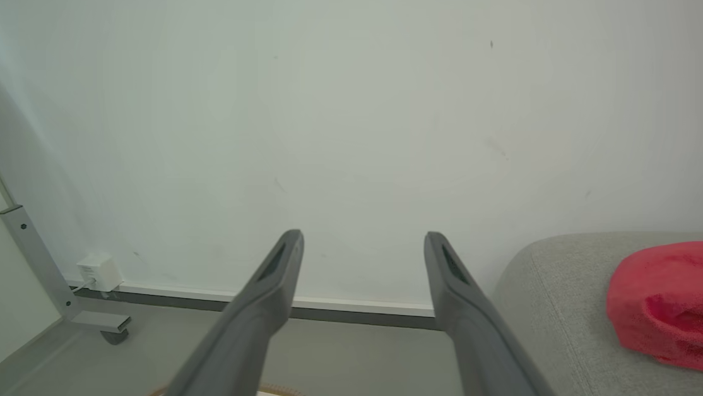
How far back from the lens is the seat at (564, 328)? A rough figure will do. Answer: 29 cm
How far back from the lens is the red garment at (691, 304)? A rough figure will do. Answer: 19 cm
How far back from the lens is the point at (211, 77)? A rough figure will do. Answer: 60 cm
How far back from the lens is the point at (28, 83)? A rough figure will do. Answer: 71 cm
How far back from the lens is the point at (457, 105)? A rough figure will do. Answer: 51 cm
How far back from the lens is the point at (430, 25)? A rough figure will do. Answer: 48 cm
